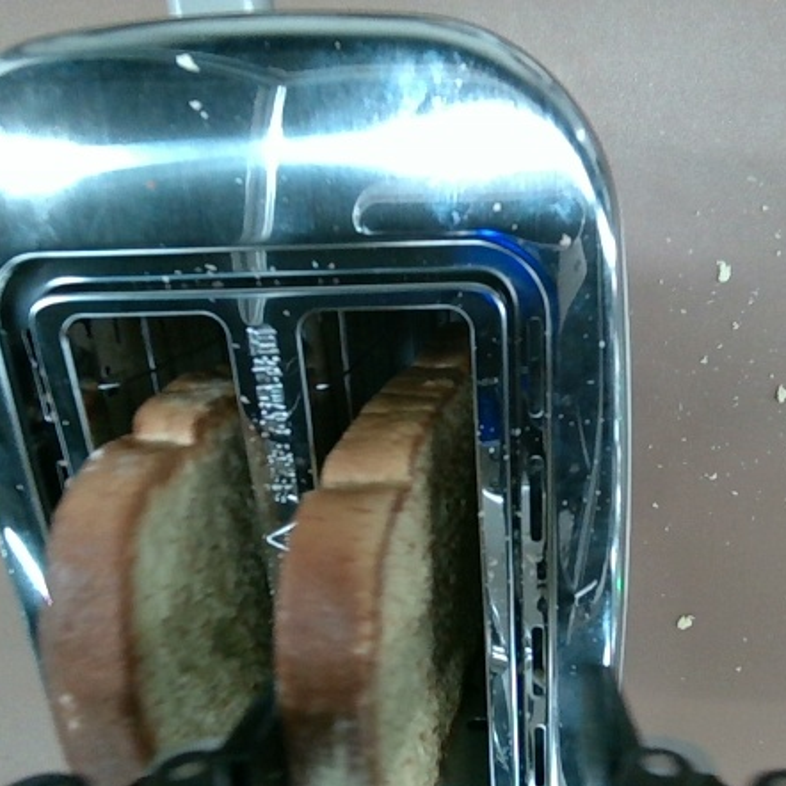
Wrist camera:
need to line up on the toaster, how much each way
In centimetres, please.

left 3.2 centimetres / up 11.0 centimetres

Camera-to-toaster range (centimetres)?

approximately 13.2 centimetres

